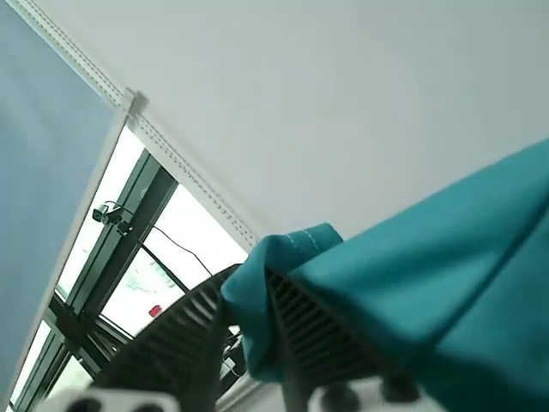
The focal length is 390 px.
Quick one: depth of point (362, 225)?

Approx. 23 inches.

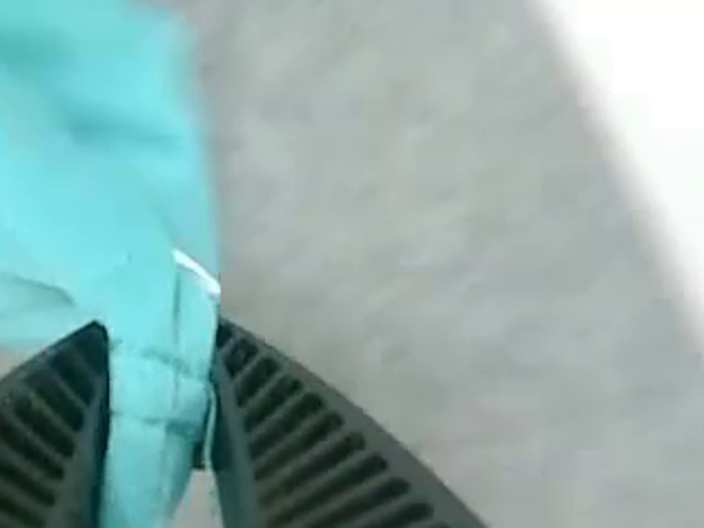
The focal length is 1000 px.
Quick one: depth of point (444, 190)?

Approx. 17 inches.

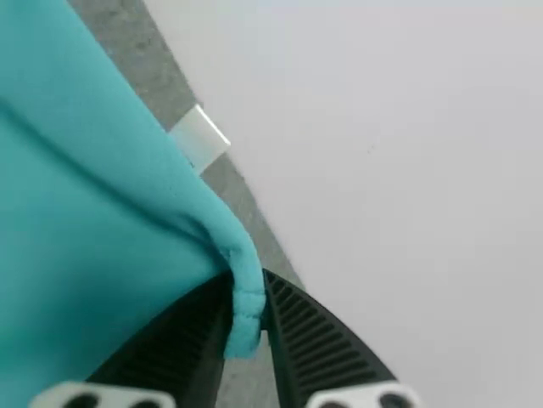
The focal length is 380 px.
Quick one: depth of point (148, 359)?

Approx. 3 inches.

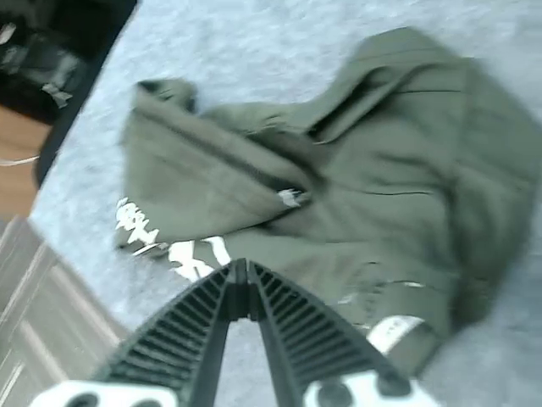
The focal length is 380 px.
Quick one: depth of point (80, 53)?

Approx. 54 inches.

